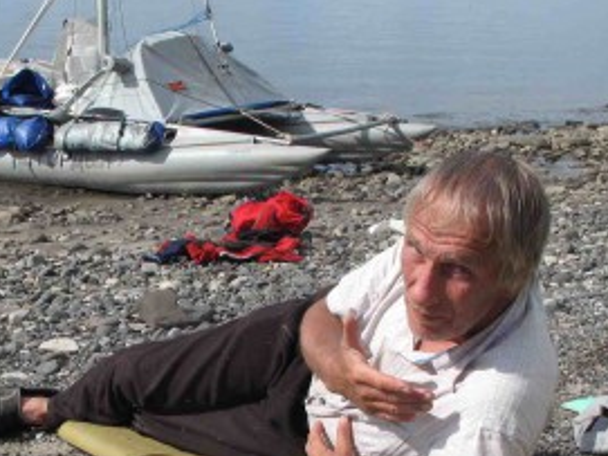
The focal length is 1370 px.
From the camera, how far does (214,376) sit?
489 cm

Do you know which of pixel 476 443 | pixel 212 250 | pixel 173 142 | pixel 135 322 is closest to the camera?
pixel 476 443

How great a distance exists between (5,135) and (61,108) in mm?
804

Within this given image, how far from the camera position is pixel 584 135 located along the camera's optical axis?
22.8 metres

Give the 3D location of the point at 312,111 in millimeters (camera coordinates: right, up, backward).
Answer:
(99, 1433, -17222)

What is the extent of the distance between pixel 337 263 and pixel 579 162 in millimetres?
9388

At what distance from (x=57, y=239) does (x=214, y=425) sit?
8385 mm

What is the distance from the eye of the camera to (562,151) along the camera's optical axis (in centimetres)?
2027

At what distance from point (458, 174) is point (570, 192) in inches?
487

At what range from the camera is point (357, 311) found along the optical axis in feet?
13.7

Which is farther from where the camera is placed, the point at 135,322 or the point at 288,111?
the point at 288,111

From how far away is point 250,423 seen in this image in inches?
192

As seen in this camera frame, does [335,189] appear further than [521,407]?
Yes

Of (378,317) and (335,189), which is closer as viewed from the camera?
(378,317)

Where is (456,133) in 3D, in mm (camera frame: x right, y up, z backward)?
(2518, 1550, -23456)

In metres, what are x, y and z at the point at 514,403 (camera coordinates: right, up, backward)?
(0.54, -0.45, -3.59)

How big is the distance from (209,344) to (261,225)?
636 centimetres

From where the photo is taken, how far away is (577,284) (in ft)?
30.4

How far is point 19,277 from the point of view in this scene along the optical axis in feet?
32.5

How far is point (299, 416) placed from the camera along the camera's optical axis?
188 inches

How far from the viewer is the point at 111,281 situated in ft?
31.8

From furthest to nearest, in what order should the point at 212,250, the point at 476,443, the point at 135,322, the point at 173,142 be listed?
the point at 173,142 > the point at 212,250 > the point at 135,322 > the point at 476,443

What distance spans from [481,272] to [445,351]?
0.32m
